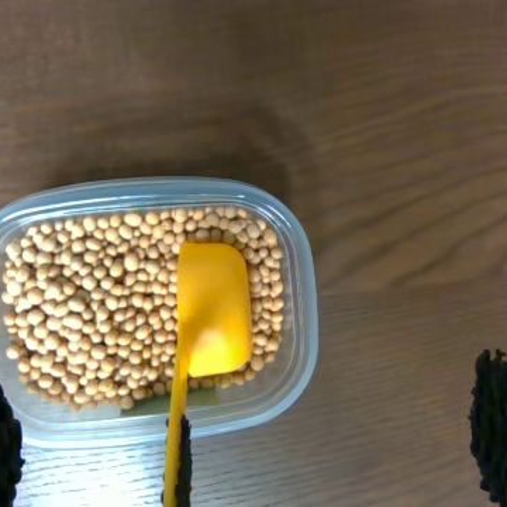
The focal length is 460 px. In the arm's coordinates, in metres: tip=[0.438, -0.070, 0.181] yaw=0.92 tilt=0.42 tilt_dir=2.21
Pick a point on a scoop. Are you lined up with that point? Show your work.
Scoop: at (211, 272)
Where the gripper would land: (197, 321)
Error right in the image ≈ 0.007 m
Error up in the image ≈ 0.023 m
Image right, in the arm's axes = (cos(yaw), sin(yaw)) = (cos(0.92), sin(0.92)) = (0.606, 0.796)
Image up, in the arm's axes = (-sin(yaw), cos(yaw)) = (-0.796, 0.606)
Move = error right × image right + error up × image up = 0.007 × (0.606, 0.796) + 0.023 × (-0.796, 0.606) = (-0.014, 0.020) m
New position = tip + move = (0.438, -0.070) + (-0.014, 0.020) = (0.424, -0.050) m
Distance to move = √((-0.014)² + 0.020²) = 0.024 m
Lined up (within 0.02 m)? 0.024 ≥ 0.02, so no
